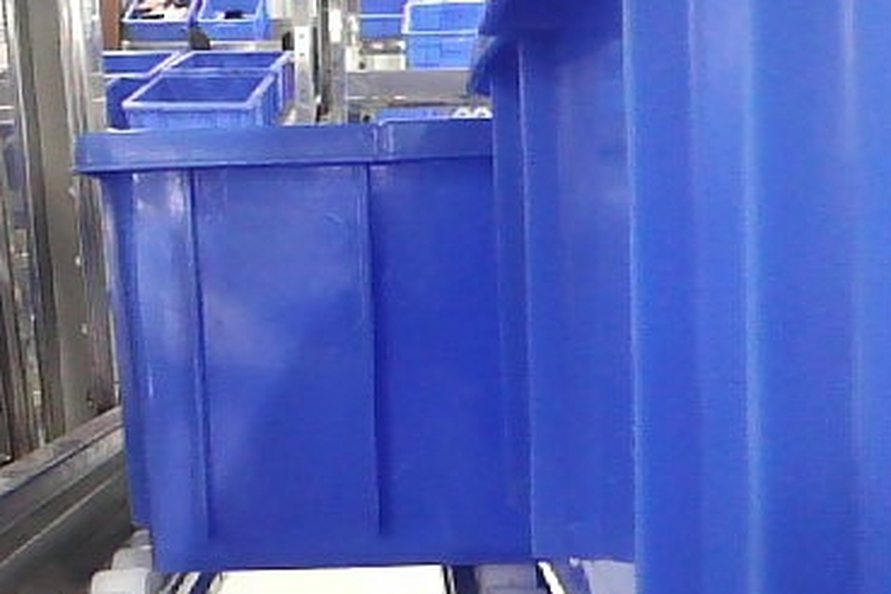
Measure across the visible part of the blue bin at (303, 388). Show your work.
Real span: about 17.5 cm
Edges: (295, 129), (310, 566)
Span in pixels = sqrt((310 - 295)^2 + (566 - 129)^2) = 437 px
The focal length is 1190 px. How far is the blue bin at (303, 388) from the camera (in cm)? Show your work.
Distance from the camera = focal length * real span / span in pixels = 1190 * 17.5 / 437 = 47.7 cm
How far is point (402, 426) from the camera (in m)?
0.474
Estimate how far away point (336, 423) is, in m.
0.473
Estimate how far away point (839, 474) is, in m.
0.153
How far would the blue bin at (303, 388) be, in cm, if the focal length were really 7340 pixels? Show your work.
Distance from the camera = focal length * real span / span in pixels = 7340 * 17.5 / 437 = 293.9 cm
